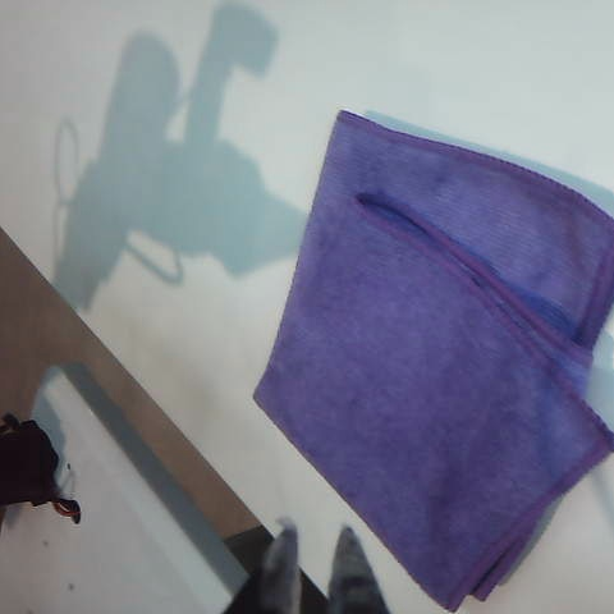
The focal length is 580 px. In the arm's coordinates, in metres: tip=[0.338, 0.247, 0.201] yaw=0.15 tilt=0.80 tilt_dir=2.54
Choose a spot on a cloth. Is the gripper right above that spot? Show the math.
Cloth: at (450, 385)
Going straight down, the gripper lands at: (578, 407)
Error right in the image ≈ -0.055 m
Error up in the image ≈ -0.001 m
Image right, in the arm's axes = (cos(yaw), sin(yaw)) = (cos(0.15), sin(0.15)) = (0.989, 0.149)
Image up, in the arm's axes = (-sin(yaw), cos(yaw)) = (-0.149, 0.989)
Move = error right * image right + error up * image up = -0.055 * (0.989, 0.149) + (-0.001) * (-0.149, 0.989) = (-0.054, -0.009) m
Target = tip + move = (0.338, 0.247) + (-0.054, -0.009) = (0.284, 0.238) m
Distance to move = sqrt((-0.054)^2 + (-0.009)^2) = 0.055 m
Lined up (within 0.02 m)? 0.055 >= 0.02, so no
